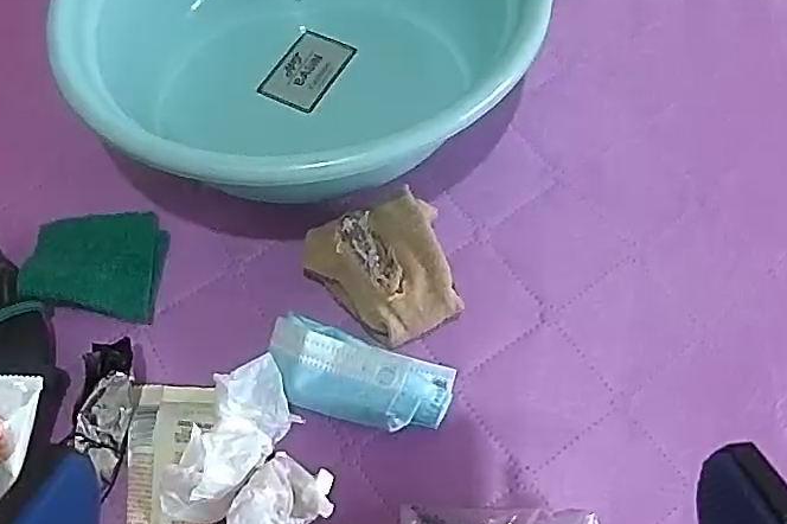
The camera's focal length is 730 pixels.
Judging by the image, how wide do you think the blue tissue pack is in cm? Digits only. 4
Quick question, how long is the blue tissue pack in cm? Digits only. 9
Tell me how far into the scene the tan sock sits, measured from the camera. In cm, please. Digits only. 35
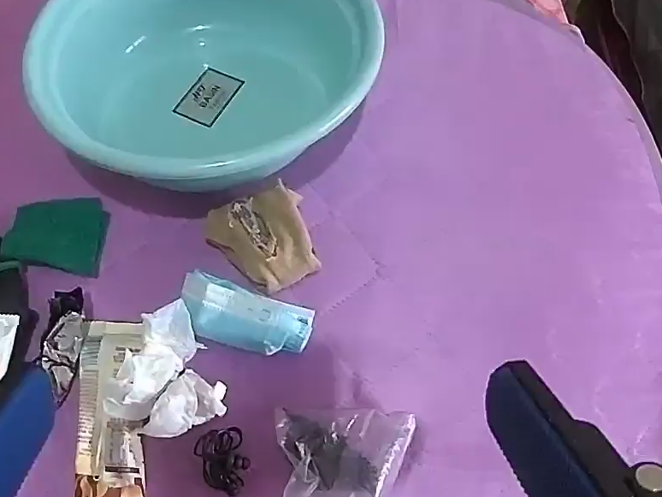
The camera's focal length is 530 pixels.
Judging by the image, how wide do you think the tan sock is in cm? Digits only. 6
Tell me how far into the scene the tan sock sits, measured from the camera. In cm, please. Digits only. 35
